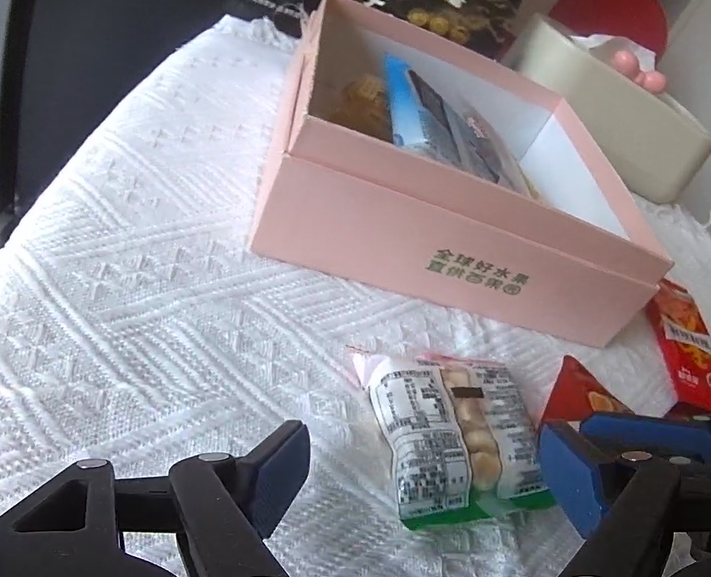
Not the pixel distance, the real one: how far is the pink box @ [458, 243] from pixel [479, 337]? Roughly is fine. Tell me briefly.
The distance is about 0.05 m.

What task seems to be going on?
The gripper seems to be reaching for a snack packet on the table, perhaps to put it with the others.

Depth to pixel [479, 337], please. Roughly is fine. Tell me briefly.
Its depth is about 0.25 m.

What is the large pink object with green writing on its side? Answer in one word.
Box

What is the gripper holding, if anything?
The gripper doesn't seem to be holding anything; its jaws are open.

Tell me the distance from the viewpoint to the pink box @ [458, 243]. Roughly is fine. Tell me briefly.
Around 0.23 m.

Given pixel [703, 310] and pixel [244, 425], return the one farther from the camera. Tell me briefly.
Pixel [703, 310] is more distant.

